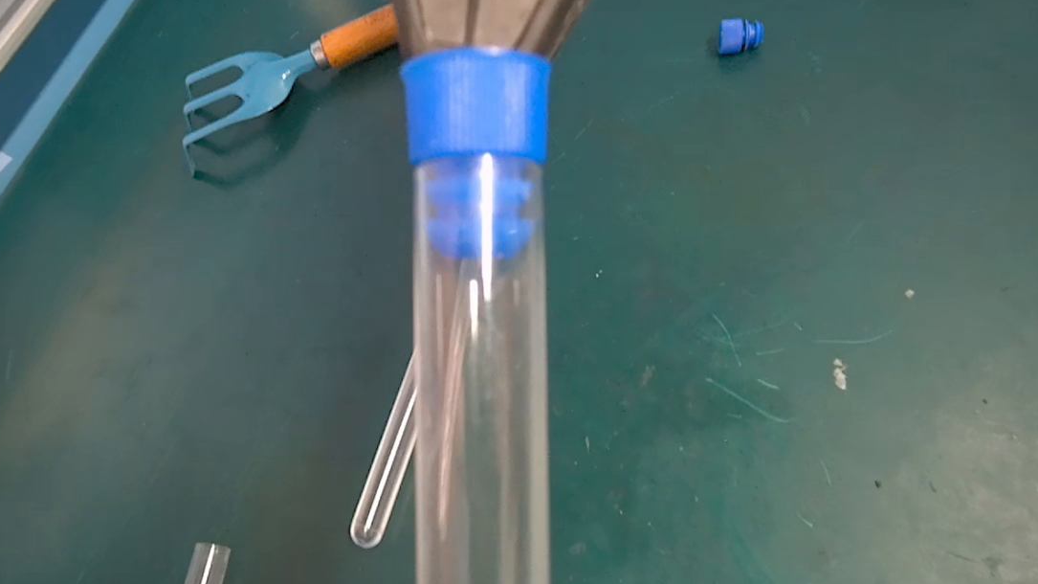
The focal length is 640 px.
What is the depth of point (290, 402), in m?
0.31
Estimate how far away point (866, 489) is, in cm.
22.0
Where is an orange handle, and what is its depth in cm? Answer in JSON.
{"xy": [365, 36], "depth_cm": 41.2}
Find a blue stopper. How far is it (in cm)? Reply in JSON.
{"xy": [454, 96], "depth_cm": 6.9}
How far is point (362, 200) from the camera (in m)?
0.36
